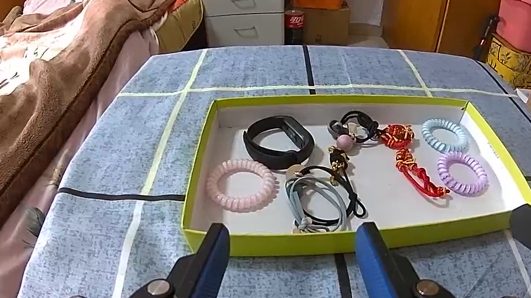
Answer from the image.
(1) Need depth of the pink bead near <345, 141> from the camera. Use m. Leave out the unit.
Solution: 0.265
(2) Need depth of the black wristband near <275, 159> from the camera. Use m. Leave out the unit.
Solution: 0.246
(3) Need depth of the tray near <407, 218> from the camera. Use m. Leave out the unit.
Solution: 0.218
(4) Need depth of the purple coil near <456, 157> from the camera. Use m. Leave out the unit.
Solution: 0.260
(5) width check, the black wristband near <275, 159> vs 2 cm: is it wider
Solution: yes
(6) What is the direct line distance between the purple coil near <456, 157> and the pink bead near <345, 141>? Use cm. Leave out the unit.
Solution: 11.3
